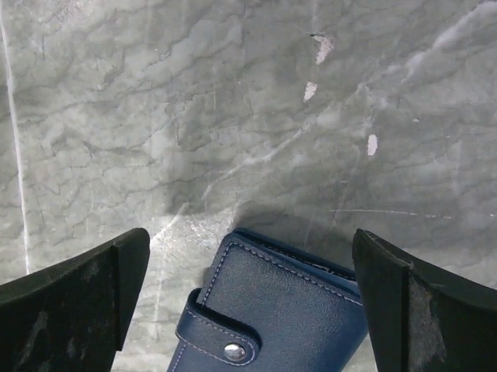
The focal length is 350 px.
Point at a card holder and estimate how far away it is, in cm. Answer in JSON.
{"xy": [272, 326], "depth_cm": 15.6}
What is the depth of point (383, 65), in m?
0.125
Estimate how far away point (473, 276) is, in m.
0.151
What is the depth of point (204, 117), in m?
0.143
